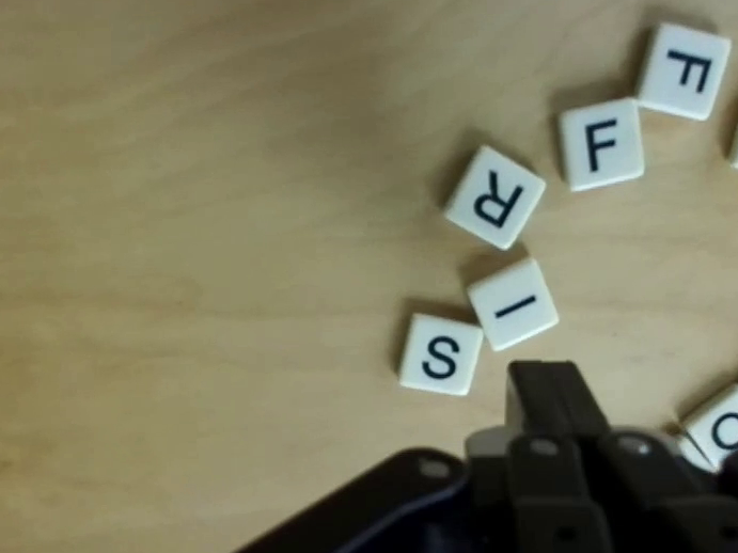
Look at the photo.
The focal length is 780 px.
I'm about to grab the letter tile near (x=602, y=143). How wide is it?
0.019 m
